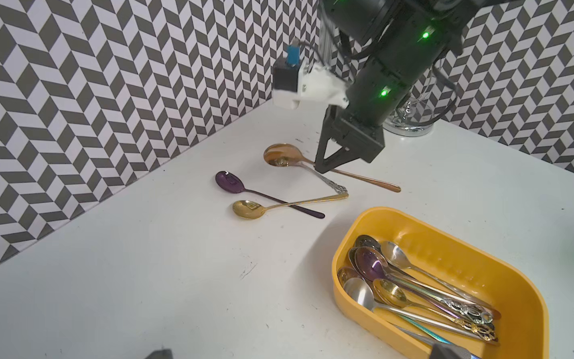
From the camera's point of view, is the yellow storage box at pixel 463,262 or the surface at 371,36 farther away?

The yellow storage box at pixel 463,262 is deeper.

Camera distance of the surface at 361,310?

Roughly 0.311m.

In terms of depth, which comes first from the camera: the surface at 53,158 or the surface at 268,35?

Pretty sure it's the surface at 53,158.

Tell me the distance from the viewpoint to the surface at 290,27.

Its depth is about 0.712m.

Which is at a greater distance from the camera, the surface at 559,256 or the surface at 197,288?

The more distant is the surface at 559,256.

